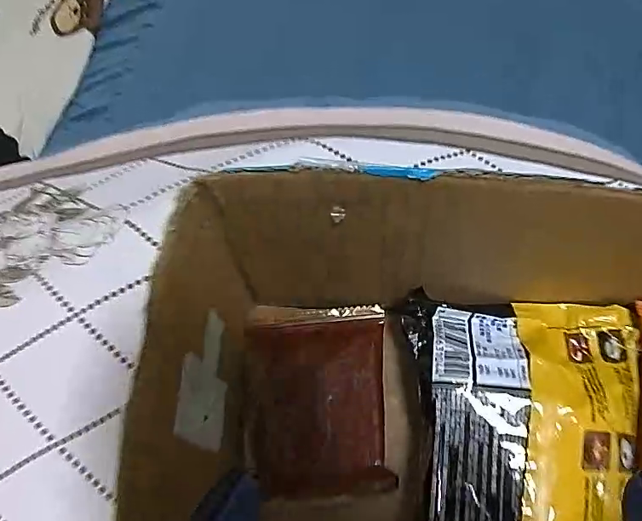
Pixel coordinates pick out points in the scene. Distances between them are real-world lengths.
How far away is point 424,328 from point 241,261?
80 mm

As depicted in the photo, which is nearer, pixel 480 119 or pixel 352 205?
pixel 352 205

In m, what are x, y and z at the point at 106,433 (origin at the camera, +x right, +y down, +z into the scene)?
(-0.105, 0.077, 0.226)

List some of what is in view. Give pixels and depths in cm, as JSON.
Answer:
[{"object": "brown pack", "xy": [320, 399], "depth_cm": 22.3}, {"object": "black pack", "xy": [469, 476], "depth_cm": 18.1}, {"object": "yellow pack", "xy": [576, 459], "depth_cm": 18.0}, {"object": "box", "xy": [197, 297], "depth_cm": 18.4}]

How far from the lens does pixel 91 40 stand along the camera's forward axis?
2.761 feet

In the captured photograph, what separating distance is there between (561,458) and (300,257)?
0.430 ft

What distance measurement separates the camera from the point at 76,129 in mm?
777

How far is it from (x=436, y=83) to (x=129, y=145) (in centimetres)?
49.3

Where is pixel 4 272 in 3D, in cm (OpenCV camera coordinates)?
(-18.5, 0.1, 26.4)

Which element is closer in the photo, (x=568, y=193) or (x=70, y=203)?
(x=568, y=193)

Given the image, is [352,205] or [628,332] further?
[628,332]

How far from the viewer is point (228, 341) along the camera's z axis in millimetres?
216

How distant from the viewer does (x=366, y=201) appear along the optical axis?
6.85 inches

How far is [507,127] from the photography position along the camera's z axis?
0.331 m

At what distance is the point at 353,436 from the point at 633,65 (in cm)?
79.1

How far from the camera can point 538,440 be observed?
184mm

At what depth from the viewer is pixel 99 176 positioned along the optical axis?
0.327 m

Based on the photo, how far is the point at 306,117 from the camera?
1.116 ft
